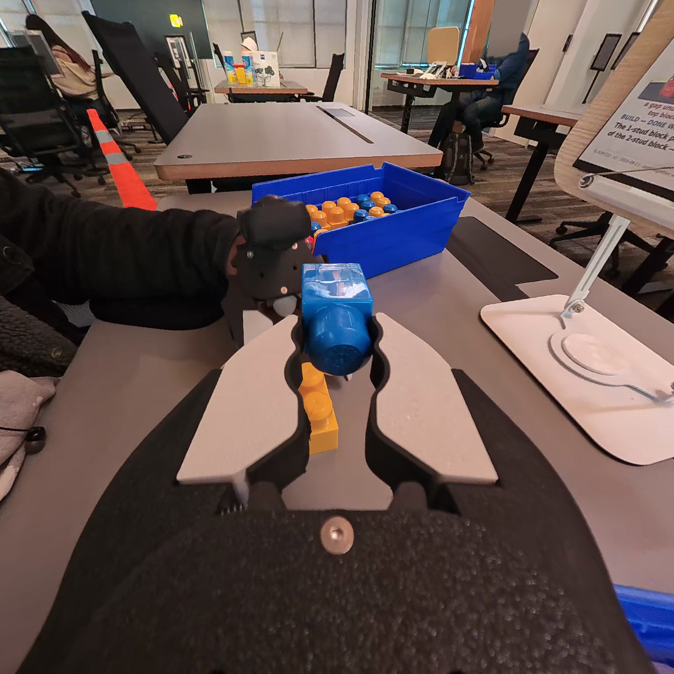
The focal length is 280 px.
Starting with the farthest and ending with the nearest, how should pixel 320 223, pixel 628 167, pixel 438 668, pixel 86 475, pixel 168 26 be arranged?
1. pixel 168 26
2. pixel 320 223
3. pixel 628 167
4. pixel 86 475
5. pixel 438 668

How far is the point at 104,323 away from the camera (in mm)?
368

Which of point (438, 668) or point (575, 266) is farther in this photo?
point (575, 266)

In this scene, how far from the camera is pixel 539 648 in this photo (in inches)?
1.51

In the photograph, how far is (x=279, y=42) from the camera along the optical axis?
4.91m

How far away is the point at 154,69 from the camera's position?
1.01 m

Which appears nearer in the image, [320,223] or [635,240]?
[320,223]

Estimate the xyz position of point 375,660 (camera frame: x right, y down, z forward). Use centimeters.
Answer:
(0.5, 4.3, 3.7)

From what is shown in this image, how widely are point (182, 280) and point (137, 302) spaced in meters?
0.07

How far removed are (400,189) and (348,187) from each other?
103 millimetres

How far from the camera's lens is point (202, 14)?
451.8 cm

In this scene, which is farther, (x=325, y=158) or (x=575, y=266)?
(x=325, y=158)

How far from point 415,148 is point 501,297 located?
0.64 metres

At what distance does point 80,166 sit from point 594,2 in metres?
6.05

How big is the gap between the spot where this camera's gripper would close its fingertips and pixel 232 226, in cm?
25.3

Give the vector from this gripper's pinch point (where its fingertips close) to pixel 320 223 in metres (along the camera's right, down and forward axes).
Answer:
(-0.028, -0.185, 0.340)

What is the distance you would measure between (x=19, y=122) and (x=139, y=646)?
380.7 centimetres

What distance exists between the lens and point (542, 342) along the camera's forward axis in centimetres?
34.9

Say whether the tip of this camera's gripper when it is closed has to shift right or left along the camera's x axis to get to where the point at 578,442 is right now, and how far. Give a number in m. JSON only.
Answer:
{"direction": "right", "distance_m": 0.224}

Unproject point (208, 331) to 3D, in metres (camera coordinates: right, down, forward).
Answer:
(-0.164, -0.007, 0.361)

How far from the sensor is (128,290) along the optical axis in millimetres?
358

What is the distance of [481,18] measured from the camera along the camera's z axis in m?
3.12

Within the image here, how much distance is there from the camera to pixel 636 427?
27.0 centimetres

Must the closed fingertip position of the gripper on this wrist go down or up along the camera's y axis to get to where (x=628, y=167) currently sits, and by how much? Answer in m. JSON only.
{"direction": "up", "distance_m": 0.147}

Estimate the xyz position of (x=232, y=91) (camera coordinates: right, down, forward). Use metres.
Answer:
(-0.860, -2.019, 2.328)

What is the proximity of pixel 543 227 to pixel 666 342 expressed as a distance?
247.2 centimetres

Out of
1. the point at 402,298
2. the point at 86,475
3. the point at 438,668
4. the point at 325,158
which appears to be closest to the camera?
the point at 438,668
